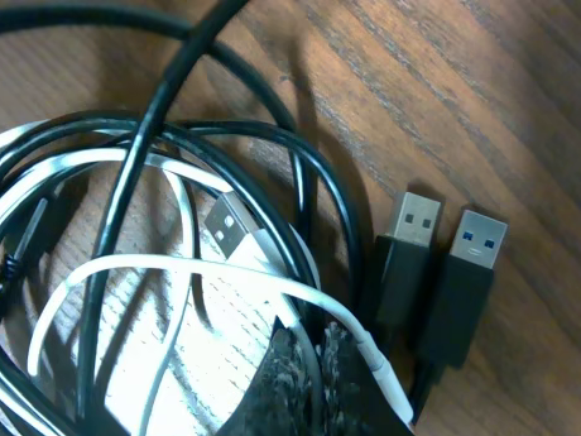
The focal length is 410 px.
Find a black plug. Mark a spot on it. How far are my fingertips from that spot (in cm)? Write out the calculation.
Where the fingertips would meet: pixel (303, 376), depth: about 9.5 cm
Black plug: pixel (443, 329), depth: about 10.4 cm
Forward = object depth - fingertip depth = 10.4 - 9.5 = 0.9 cm
Right of the fingertips: about 3.6 cm
Down from the fingertips: about -0.8 cm
Distance = sqrt(forward^2 + right^2 + down^2) = sqrt(0.9^2 + 3.6^2 + (-0.8)^2) = 3.8 cm
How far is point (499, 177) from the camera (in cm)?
11.0
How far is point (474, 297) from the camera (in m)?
0.104
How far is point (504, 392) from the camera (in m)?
0.111
